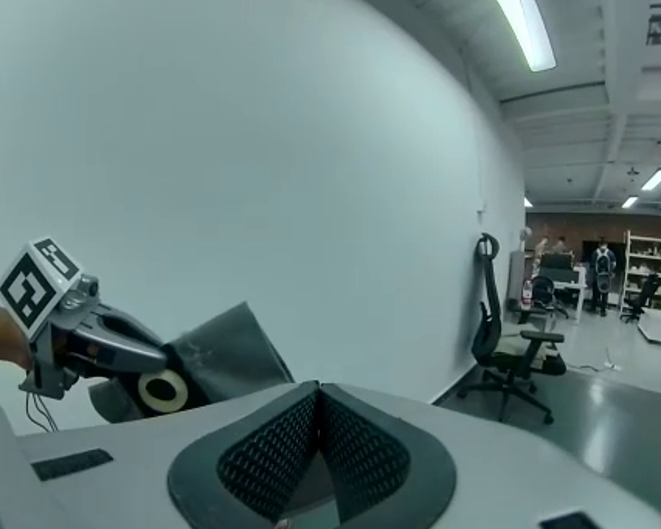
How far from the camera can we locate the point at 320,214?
26.55 inches

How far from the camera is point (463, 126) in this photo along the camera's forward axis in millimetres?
1226

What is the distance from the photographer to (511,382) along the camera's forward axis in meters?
1.29

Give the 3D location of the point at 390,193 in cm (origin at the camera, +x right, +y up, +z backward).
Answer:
(22.5, 26.9, -85.1)

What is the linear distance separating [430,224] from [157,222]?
1.04 m

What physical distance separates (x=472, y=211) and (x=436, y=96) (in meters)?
0.72

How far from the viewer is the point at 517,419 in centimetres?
112.4

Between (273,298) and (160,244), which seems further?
(273,298)

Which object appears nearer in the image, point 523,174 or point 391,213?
point 391,213

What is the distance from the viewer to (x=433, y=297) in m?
1.13

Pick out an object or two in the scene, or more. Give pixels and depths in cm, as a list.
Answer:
- bag [221, 352]: 23.8 cm

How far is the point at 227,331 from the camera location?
248 millimetres

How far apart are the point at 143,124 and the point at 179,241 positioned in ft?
0.89

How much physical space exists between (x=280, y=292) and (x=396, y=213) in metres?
0.55

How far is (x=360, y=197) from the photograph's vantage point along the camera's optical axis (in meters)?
0.76

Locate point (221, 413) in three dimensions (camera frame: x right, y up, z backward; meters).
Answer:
(-0.039, -0.054, -0.072)

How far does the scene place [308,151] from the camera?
2.058 ft

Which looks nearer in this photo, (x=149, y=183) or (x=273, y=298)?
(x=149, y=183)
